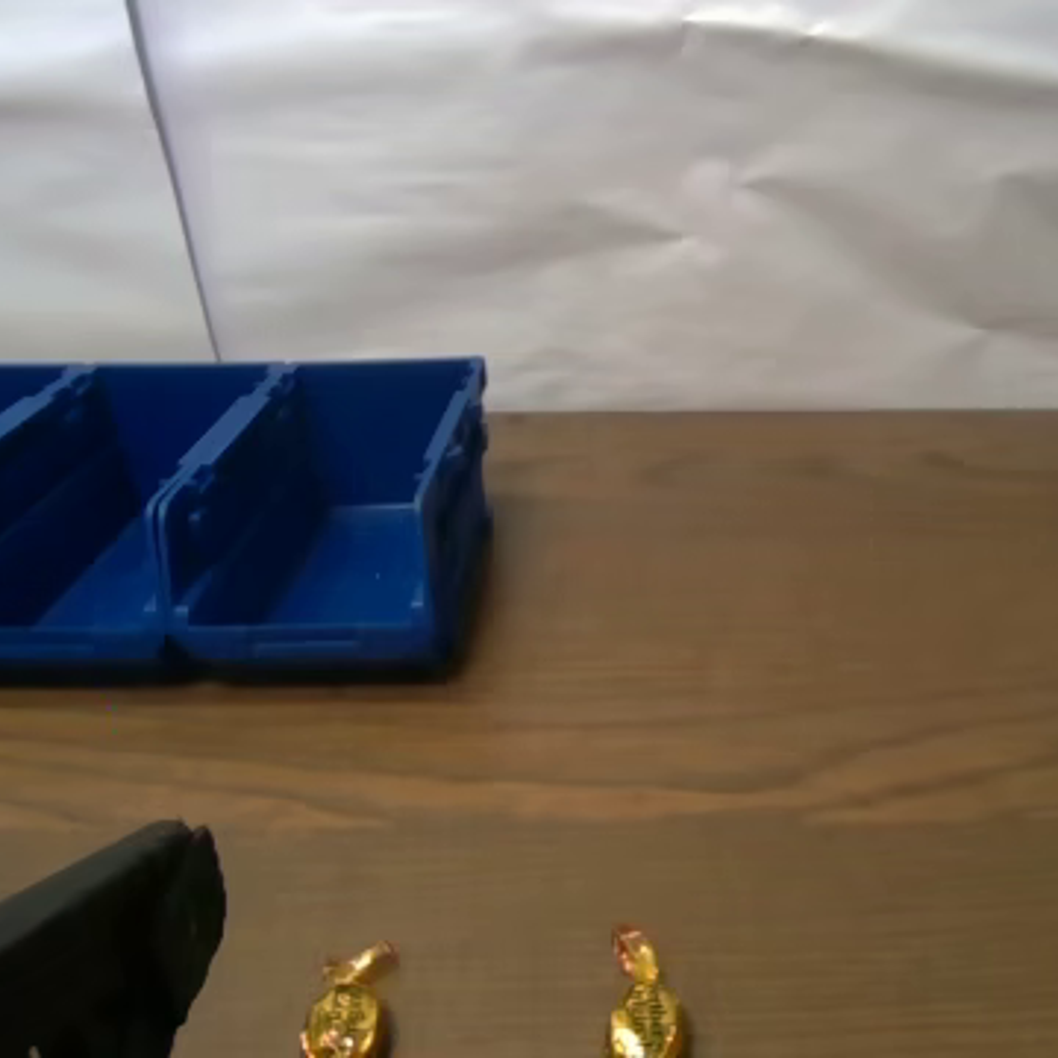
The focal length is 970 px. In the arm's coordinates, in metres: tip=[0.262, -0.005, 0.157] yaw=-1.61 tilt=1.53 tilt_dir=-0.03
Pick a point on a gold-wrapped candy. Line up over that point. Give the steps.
Gold-wrapped candy: pixel (645, 1018)
Spot straight below the gripper: below the picture
Gap right in the picture ≈ -0.012 m
Gap up in the picture ≈ 0.079 m
Picture right, in the arm's axes = (cos(yaw), sin(yaw)) = (cos(-1.61), sin(-1.61)) = (-0.039, -0.999)
Picture up, in the arm's axes = (-sin(yaw), cos(yaw)) = (0.999, -0.039)
Move = gap right × picture right + gap up × picture up = -0.012 × (-0.039, -0.999) + 0.079 × (0.999, -0.039) = (0.079, 0.009) m
Goal = tip + move = (0.262, -0.005) + (0.079, 0.009) = (0.341, 0.004) m
Length of the move = √(0.079² + 0.009²) = 0.080 m
Lined up to begin with (within 0.02 m)? 0.080 ≥ 0.02, so no
